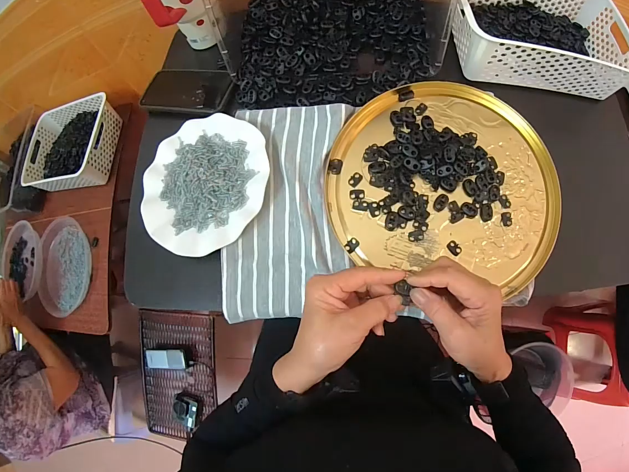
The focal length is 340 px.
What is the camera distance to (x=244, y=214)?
405 millimetres

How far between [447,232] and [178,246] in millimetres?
334

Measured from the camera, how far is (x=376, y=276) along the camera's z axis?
0.30m

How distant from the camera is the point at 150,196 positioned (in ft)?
1.42

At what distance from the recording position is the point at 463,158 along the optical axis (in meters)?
0.38

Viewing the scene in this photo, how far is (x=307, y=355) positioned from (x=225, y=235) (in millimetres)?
186

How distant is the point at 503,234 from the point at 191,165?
40.6cm

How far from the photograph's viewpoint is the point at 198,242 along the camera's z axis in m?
0.41

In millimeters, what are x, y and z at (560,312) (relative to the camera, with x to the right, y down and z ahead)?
(824, 266, 913)

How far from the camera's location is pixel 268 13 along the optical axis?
421 mm

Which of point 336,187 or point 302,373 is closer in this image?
point 302,373

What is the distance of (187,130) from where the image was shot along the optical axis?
17.45 inches

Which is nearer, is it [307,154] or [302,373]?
[302,373]

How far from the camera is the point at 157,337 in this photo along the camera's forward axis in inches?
33.71

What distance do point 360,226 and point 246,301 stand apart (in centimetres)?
16.4

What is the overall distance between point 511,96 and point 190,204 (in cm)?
52.4

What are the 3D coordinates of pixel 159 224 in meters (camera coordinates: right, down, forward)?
(-0.209, -0.016, 0.422)

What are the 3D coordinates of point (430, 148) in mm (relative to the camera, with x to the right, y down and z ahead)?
(137, -107, 385)

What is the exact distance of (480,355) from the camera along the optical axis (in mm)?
265

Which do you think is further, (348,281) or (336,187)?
(336,187)

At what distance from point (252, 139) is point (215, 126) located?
0.214ft
